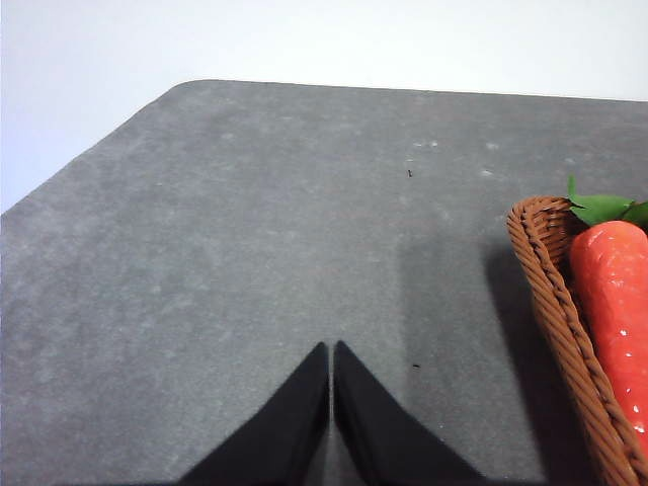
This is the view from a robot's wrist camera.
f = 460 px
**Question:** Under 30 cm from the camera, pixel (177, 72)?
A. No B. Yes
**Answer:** A

